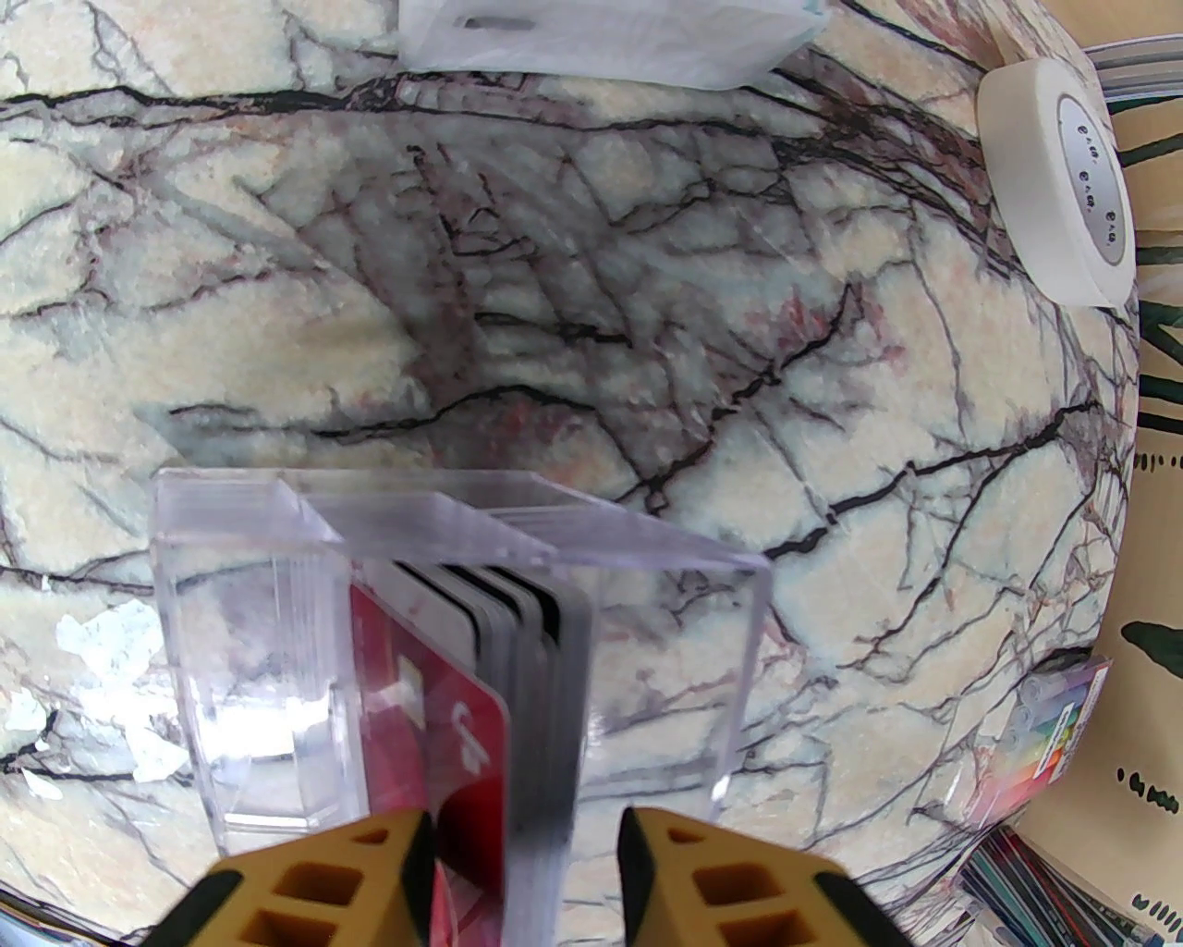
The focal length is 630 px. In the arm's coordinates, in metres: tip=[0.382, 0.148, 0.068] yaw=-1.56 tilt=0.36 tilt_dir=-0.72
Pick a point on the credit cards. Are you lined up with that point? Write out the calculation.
Credit cards: at (544, 703)
Spot straight below the gripper: (548, 786)
Gap right in the picture ~ -0.002 m
Gap up in the picture ~ 0.021 m
Picture right, in the arm's axes = (cos(yaw), sin(yaw)) = (cos(-1.56), sin(-1.56)) = (0.011, -1.000)
Picture up, in the arm's axes = (-sin(yaw), cos(yaw)) = (1.000, 0.011)
Move = gap right * picture right + gap up * picture up = -0.002 * (0.011, -1.000) + 0.021 * (1.000, 0.011) = (0.021, 0.002) m
Goal = tip + move = (0.382, 0.148) + (0.021, 0.002) = (0.403, 0.150) m
Distance to move = sqrt(0.021**2 + 0.002**2) = 0.021 m
Lined up (within 0.02 m)? 0.021 >= 0.02, so no
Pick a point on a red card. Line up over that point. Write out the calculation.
Red card: at (434, 703)
Spot straight below the gripper: (548, 786)
Gap right in the picture ~ -0.016 m
Gap up in the picture ~ 0.015 m
Picture right, in the arm's axes = (cos(yaw), sin(yaw)) = (cos(-1.56), sin(-1.56)) = (0.011, -1.000)
Picture up, in the arm's axes = (-sin(yaw), cos(yaw)) = (1.000, 0.011)
Move = gap right * picture right + gap up * picture up = -0.016 * (0.011, -1.000) + 0.015 * (1.000, 0.011) = (0.015, 0.016) m
Goal = tip + move = (0.382, 0.148) + (0.015, 0.016) = (0.397, 0.164) m
Distance to move = sqrt(0.015**2 + 0.016**2) = 0.022 m
Already lined up (within 0.02 m)? 0.022 >= 0.02, so no
